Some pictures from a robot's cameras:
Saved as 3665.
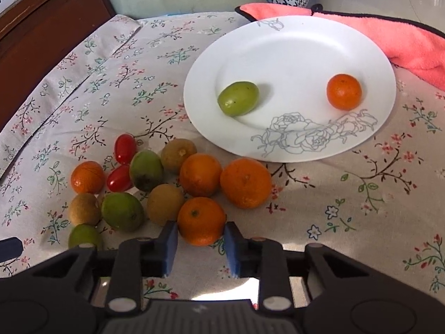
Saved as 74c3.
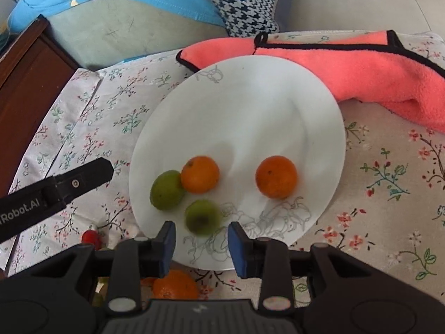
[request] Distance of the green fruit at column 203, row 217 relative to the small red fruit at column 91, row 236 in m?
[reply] Approximately 0.135 meters.
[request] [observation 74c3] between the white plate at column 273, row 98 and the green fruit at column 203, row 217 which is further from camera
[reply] The white plate, it's more distant.
